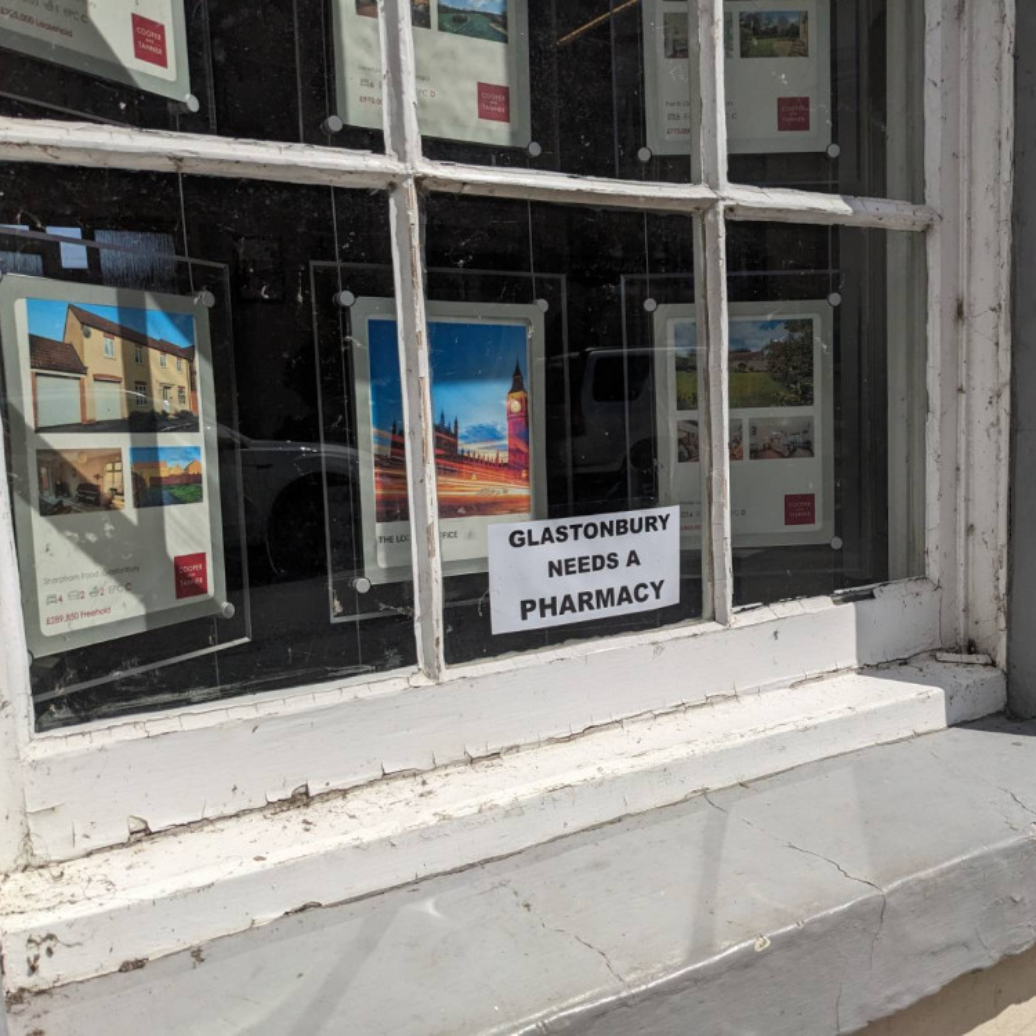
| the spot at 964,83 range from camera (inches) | 66.6 |
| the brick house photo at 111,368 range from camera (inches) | 50.7 |
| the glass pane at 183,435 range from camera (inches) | 52.5 |
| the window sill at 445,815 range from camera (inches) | 53.8 |
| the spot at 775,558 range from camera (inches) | 65.9 |
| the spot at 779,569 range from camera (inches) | 66.0 |
